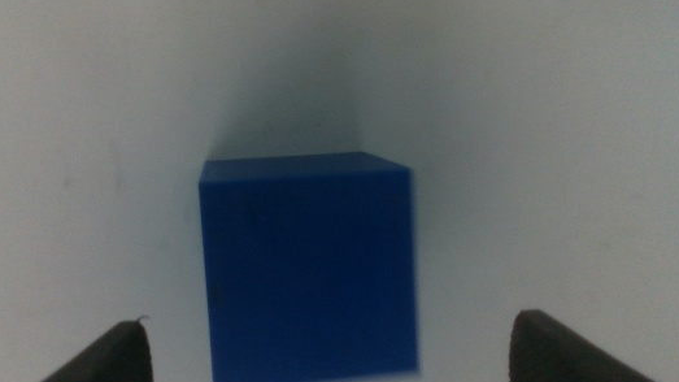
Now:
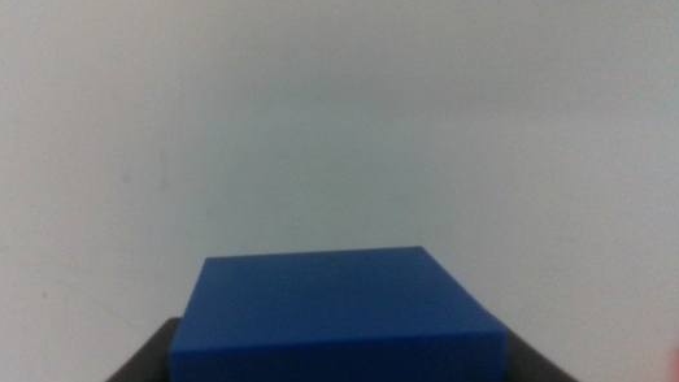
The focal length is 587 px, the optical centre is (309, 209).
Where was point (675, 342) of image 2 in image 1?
out of view
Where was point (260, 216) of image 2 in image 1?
hidden
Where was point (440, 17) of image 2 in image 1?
out of view
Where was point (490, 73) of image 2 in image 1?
[543, 5]
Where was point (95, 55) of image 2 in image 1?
[15, 24]
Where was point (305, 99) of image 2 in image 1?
[310, 60]
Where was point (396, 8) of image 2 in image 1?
out of view
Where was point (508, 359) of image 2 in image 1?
on the gripper
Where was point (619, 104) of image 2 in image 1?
out of view
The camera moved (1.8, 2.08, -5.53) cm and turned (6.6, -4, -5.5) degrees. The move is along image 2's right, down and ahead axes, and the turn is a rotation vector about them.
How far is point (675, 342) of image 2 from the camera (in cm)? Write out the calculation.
Same point in image 1: out of view, so can't triangulate
Depth ~ 25.9 cm
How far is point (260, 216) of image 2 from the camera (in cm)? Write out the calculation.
Same point in image 1: hidden, so can't triangulate
Depth ~ 24.0 cm
